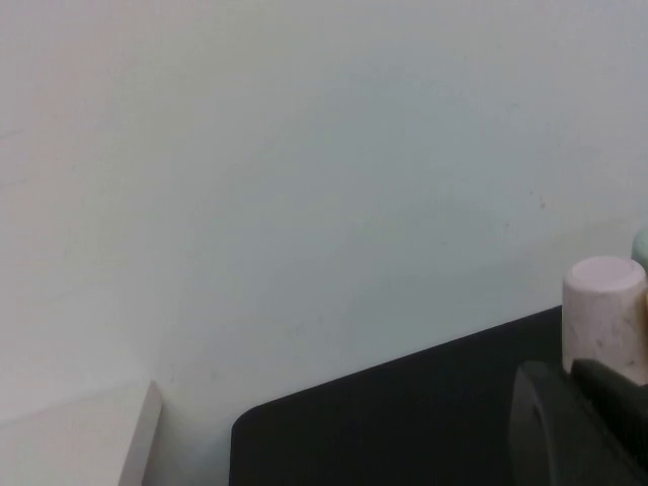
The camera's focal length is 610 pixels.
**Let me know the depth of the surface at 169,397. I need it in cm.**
roughly 77.1 cm

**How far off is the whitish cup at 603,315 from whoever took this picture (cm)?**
roughly 48.3 cm

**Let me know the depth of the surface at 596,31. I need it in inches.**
roughly 26.1 in

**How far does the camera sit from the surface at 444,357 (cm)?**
roughly 75.6 cm

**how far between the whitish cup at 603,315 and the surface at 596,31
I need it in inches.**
roughly 13.6 in

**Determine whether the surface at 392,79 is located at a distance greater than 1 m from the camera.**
no

